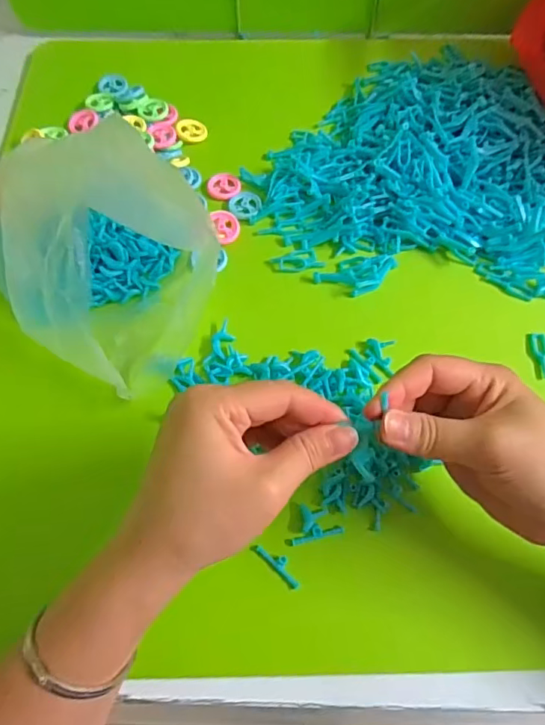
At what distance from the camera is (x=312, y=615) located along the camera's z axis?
1.022 ft

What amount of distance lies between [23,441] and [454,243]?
358mm

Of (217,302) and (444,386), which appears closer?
(444,386)

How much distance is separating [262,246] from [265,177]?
7.3 cm

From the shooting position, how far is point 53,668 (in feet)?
0.766

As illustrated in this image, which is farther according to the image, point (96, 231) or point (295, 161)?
point (295, 161)

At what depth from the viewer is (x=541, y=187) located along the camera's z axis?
1.450 feet

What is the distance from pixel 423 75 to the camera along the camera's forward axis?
50.1 centimetres

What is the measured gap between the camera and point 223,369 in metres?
0.377

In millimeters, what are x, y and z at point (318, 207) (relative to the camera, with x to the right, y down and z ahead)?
(39, -132, 446)

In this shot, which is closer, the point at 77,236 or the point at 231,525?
the point at 231,525

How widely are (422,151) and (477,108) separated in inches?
2.61

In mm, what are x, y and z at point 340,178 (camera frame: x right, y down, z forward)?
(59, -158, 451)

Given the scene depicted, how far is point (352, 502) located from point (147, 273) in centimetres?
23.2

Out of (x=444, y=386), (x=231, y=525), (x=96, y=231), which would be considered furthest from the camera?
(x=96, y=231)

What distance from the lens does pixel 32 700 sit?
0.235 m

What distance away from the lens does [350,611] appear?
1.024 ft

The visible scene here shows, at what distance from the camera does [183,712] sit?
311 millimetres

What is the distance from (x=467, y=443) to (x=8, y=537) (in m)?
0.286

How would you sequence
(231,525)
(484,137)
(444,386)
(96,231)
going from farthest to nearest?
(484,137), (96,231), (444,386), (231,525)

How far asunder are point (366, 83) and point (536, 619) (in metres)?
0.481

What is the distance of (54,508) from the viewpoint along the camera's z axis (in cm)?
34.9

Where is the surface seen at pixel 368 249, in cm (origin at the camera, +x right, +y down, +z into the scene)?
(8.0, -9.4, 43.6)
